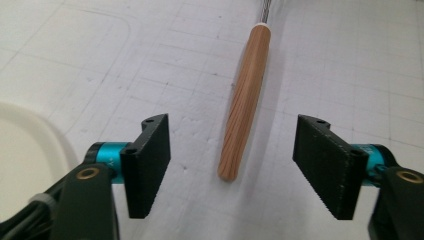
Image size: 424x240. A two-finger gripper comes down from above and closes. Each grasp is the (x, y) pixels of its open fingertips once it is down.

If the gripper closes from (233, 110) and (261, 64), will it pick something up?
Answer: No

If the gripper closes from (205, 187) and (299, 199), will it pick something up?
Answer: No

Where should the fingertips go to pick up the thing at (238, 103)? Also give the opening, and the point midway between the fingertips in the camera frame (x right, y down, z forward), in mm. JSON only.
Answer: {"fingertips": [[219, 94], [272, 104]], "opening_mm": 40, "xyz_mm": [25, -16, 163]}

